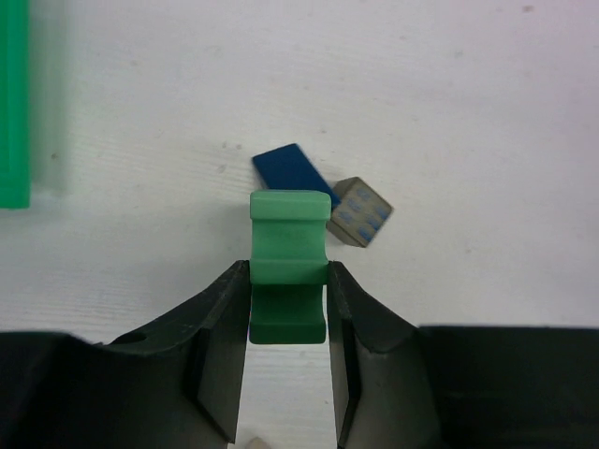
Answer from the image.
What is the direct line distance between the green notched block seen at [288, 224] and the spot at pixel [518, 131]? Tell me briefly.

roughly 0.213m

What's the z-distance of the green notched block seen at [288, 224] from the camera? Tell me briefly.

That's 0.145m.

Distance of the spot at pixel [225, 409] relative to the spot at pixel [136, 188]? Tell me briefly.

0.141m or so.

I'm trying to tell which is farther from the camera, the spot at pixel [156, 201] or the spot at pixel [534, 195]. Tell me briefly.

The spot at pixel [534, 195].

